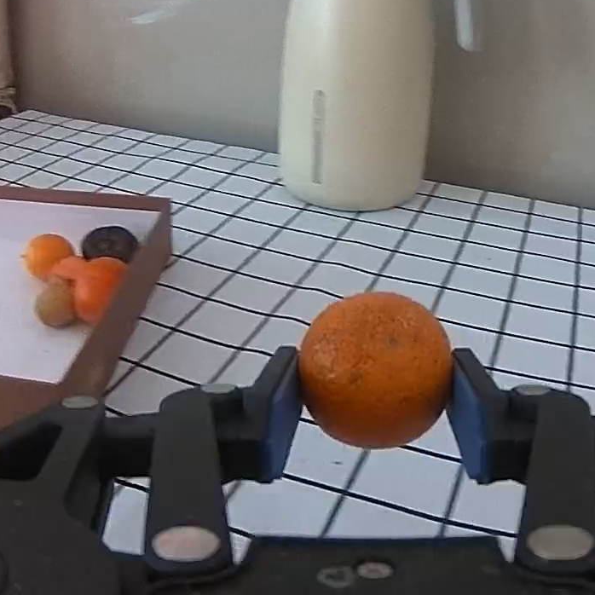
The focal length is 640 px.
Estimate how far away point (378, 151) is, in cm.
53.3
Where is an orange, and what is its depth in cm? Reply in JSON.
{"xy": [374, 362], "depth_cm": 12.4}
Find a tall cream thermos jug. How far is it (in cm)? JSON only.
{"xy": [360, 24], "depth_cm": 49.3}
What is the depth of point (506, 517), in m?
0.262
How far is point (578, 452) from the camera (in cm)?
7.7
